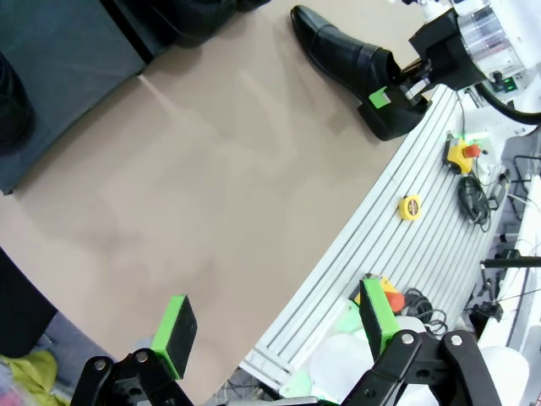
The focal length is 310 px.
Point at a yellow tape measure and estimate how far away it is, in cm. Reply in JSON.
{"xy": [410, 207], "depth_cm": 68.9}
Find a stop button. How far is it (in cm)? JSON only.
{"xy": [467, 151], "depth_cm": 72.2}
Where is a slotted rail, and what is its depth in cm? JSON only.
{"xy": [423, 254], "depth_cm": 72.8}
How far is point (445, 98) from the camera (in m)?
0.817
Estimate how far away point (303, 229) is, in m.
0.432
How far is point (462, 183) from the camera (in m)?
0.789
